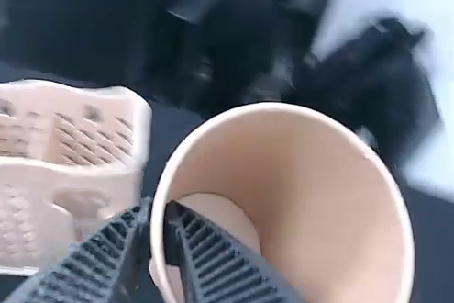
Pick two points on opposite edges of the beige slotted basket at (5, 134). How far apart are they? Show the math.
Real span ≈ 16.5 cm
Edge pixels: (15, 273), (26, 80)
Apparent span = √((26 - 15)² + (273 - 80)²) = 193 px
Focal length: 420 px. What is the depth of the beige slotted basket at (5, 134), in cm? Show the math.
Distance = focal length × real span / apparent span = 420 × 16.5 / 193 = 35.9 cm
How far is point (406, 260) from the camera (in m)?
0.129
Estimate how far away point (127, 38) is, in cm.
71.4
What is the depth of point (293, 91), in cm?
90.1
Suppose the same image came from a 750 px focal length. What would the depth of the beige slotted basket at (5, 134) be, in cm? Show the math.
Distance = focal length × real span / apparent span = 750 × 16.5 / 193 = 64.1 cm
